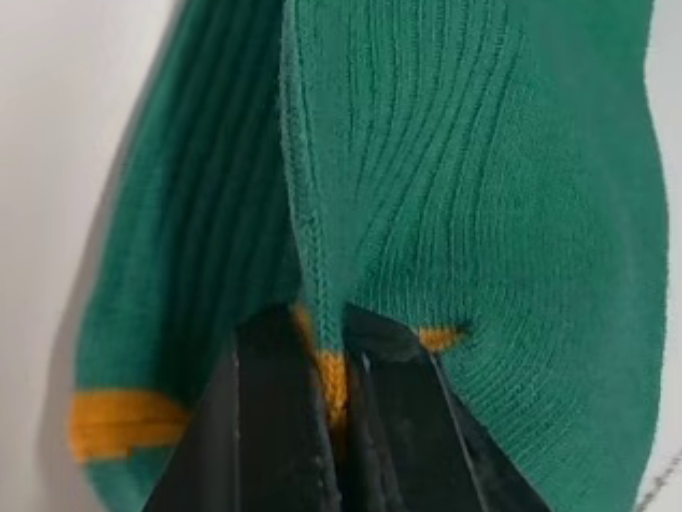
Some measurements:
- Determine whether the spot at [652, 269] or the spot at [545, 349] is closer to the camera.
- the spot at [545, 349]
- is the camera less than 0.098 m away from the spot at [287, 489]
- yes
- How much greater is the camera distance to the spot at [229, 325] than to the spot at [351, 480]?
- about 0.031 m
